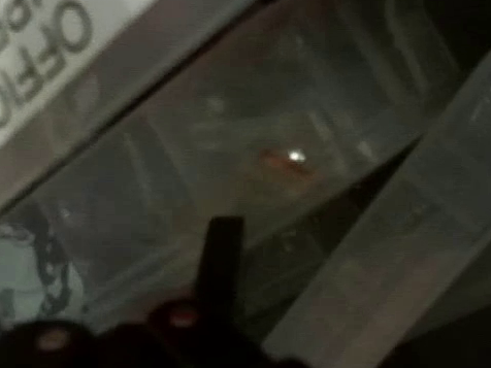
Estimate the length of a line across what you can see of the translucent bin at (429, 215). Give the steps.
Real size: about 2.2 cm
Opposite edges: (389, 181), (474, 254)
Size in pixels = sqrt((474 - 389)^2 + (254 - 181)^2) = 112 px
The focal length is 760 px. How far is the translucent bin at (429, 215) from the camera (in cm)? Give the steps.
Distance from the camera = focal length * real size / size in pixels = 760 * 2.2 / 112 = 14.9 cm
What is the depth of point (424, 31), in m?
0.163
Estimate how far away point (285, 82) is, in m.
0.146
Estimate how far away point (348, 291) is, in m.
0.164
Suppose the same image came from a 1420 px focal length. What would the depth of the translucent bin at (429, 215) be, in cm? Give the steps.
Distance from the camera = focal length * real size / size in pixels = 1420 * 2.2 / 112 = 27.9 cm
